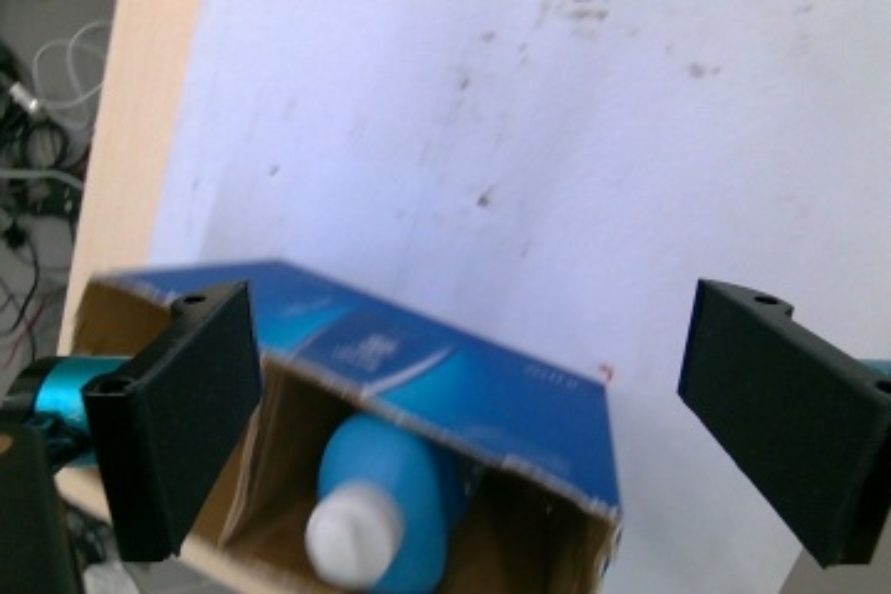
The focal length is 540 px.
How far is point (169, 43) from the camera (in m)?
0.407
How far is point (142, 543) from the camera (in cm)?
7.1
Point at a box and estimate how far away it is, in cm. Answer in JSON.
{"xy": [355, 352], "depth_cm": 25.4}
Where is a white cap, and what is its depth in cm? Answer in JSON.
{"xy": [355, 525], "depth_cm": 18.6}
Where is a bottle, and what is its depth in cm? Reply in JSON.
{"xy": [392, 486], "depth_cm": 20.2}
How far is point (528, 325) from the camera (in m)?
0.355
